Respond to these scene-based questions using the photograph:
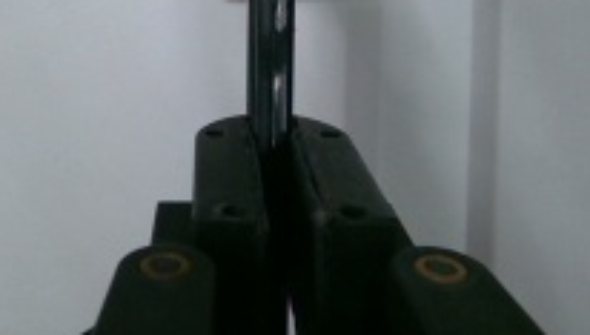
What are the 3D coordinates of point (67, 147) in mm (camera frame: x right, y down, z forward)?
(-65, -6, 170)

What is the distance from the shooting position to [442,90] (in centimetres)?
16.5

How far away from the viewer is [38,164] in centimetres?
17.1

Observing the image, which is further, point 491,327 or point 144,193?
point 144,193

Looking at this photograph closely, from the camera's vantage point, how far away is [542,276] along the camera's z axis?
169 millimetres

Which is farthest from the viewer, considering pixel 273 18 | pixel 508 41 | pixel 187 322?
pixel 508 41

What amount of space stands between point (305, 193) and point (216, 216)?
0.54 inches

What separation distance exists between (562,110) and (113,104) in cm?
11.7

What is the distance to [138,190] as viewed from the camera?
0.559ft

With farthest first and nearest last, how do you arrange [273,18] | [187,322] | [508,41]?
1. [508,41]
2. [273,18]
3. [187,322]

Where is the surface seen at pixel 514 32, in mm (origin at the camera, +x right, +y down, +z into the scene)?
(54, -34, 163)

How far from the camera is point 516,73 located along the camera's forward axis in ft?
0.54

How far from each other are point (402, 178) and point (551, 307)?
1.91 inches

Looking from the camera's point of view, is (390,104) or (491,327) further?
(390,104)

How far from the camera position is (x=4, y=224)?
17.3cm

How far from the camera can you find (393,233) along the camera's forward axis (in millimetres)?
78

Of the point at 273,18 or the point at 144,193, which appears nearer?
the point at 273,18

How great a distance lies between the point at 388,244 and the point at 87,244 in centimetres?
11.8

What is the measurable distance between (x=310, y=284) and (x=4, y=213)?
12.6cm

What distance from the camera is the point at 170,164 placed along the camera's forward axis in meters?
0.17

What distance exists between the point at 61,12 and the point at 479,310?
0.14 m

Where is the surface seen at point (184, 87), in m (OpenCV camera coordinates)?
(-0.030, -0.022, 0.167)

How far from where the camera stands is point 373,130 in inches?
6.56
